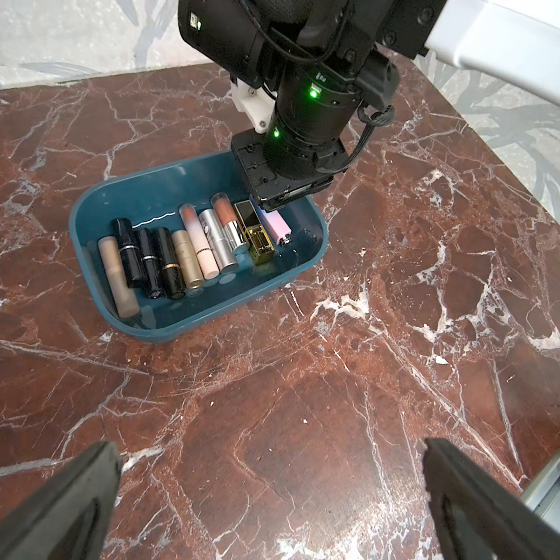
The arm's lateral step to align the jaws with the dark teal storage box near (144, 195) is 0.138 meters left.
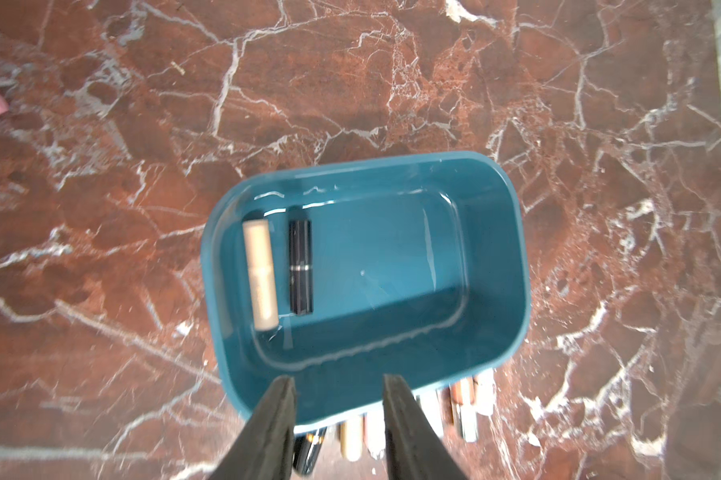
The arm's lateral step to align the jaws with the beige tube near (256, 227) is 0.066 meters left.
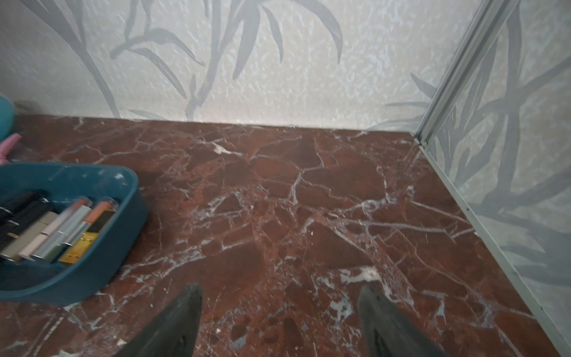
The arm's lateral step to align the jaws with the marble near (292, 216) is 0.019 meters right.
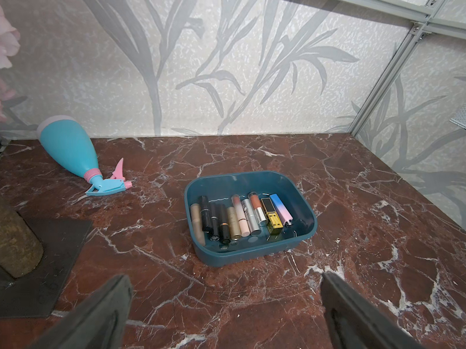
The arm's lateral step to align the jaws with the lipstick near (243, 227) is 0.040 meters right.
